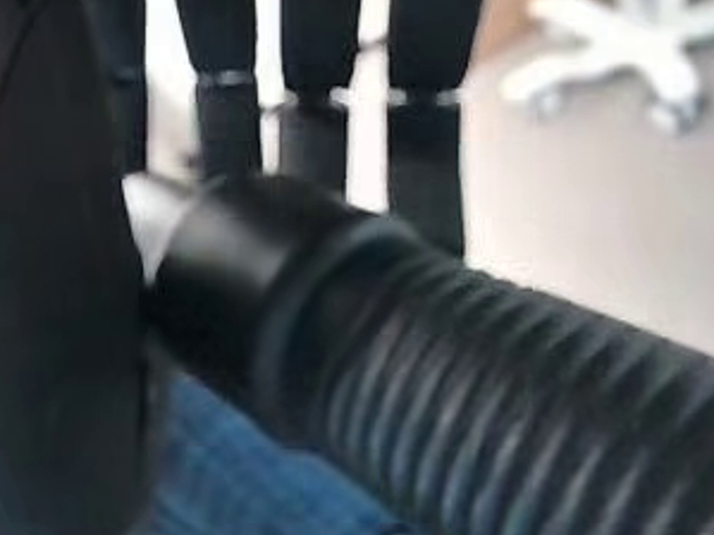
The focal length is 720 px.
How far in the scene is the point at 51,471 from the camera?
0.08 metres

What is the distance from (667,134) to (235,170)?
3.743 feet

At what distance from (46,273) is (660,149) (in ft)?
3.88

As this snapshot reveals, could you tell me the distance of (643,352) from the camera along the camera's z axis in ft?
0.22

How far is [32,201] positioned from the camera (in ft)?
0.20

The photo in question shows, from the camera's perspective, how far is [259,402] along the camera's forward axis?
80 mm

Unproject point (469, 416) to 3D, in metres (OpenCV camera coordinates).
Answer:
(0.009, 0.013, 0.066)

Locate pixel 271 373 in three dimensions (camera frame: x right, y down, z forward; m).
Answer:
(-0.009, 0.011, 0.077)

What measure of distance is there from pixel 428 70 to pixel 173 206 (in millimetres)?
73

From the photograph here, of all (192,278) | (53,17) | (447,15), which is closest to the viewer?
(53,17)

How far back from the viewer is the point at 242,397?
3.25 inches

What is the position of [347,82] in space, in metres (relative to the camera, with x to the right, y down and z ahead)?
(-0.002, -0.032, 0.124)

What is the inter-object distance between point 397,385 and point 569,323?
1.6 centimetres

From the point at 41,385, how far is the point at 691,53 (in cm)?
128.5

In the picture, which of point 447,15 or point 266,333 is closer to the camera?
point 266,333

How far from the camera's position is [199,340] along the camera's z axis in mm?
82

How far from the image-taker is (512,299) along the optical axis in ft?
0.24

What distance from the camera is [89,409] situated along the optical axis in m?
0.08

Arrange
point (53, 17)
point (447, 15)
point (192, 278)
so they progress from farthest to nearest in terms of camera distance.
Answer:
point (447, 15) → point (192, 278) → point (53, 17)

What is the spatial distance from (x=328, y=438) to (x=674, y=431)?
1.21 inches

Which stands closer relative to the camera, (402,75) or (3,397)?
(3,397)

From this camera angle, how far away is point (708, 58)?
3.934 feet

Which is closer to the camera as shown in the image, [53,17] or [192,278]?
[53,17]
